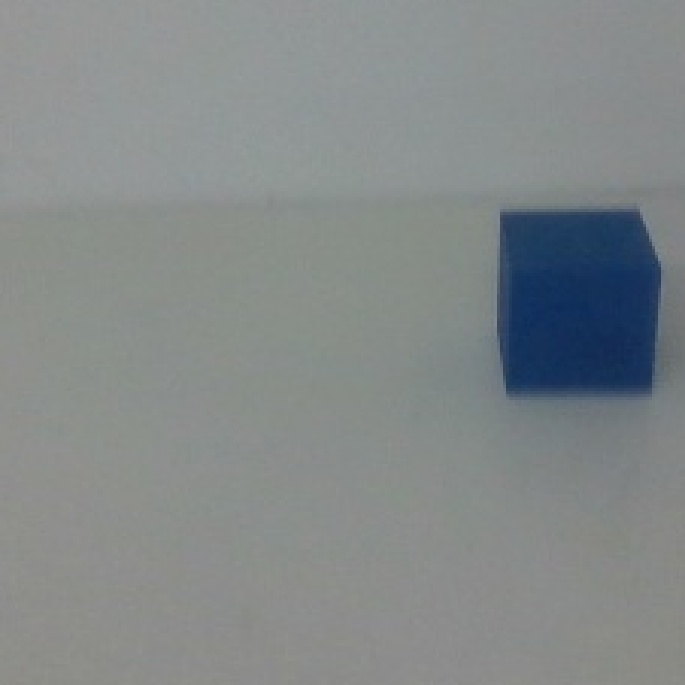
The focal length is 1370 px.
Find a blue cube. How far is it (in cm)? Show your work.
Position in the image: (577, 253)
Opposite edges: (578, 213), (578, 392)
Apparent size = 392 − 213 = 179 px
True size ≈ 6.4 cm
Distance from the camera = focal length × true size ÷ apparent size = 1370 × 6.4 ÷ 179 = 49.0 cm
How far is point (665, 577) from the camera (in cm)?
39.3
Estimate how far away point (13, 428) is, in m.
0.488
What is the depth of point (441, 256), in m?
0.594
